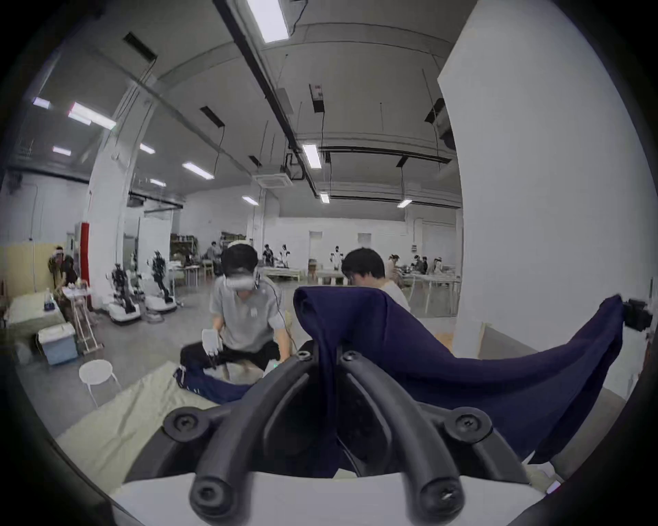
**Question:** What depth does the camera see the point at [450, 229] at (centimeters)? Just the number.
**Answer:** 814.0

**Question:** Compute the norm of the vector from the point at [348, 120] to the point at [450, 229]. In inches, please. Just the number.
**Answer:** 266.4

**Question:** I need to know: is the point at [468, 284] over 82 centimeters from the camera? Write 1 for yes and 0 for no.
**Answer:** 1

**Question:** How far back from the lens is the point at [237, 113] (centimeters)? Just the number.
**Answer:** 423.8

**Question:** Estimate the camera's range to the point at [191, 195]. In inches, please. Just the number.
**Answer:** 333.6

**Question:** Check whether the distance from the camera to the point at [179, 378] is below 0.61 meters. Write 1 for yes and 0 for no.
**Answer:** 0

